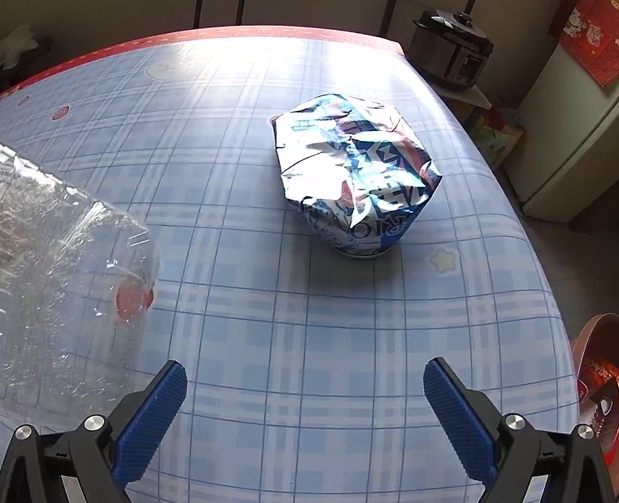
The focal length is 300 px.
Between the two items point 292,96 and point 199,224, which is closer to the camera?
point 199,224

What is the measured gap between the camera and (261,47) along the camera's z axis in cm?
27.4

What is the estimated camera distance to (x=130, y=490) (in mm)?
91

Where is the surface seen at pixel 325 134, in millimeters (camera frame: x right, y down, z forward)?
(10, -73, 173)

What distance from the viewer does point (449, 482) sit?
0.10 meters

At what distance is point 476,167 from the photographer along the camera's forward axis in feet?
0.61

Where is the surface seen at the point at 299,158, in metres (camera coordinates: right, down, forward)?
(-0.005, -0.052, 0.159)

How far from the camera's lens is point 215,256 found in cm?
15.4

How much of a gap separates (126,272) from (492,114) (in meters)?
1.52

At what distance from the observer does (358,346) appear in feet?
0.46

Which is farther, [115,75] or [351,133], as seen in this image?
[115,75]

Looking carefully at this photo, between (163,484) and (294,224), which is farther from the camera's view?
(294,224)

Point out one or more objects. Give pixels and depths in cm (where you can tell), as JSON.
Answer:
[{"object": "fridge", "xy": [601, 117]}, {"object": "pink basin", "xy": [611, 389]}, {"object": "rice cooker", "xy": [453, 55], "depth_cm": 70.9}]

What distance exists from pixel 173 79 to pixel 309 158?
19.8 centimetres

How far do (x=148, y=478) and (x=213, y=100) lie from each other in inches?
10.66

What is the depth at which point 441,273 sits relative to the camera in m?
0.15

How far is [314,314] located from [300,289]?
0.01m

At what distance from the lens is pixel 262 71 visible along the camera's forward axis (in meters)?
0.24
